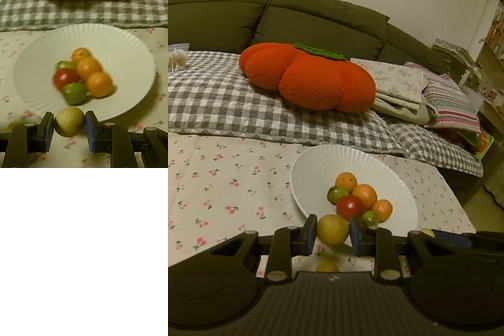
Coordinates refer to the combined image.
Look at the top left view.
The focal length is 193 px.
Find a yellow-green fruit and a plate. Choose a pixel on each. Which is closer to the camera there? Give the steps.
Yellow-green fruit: pixel (69, 121), depth: about 12.8 cm
Plate: pixel (109, 36), depth: about 33.2 cm
Compare the depths: 12.8 < 33.2
Closer: yellow-green fruit
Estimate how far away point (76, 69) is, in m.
0.279
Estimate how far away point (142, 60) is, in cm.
27.2
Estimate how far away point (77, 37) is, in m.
0.347
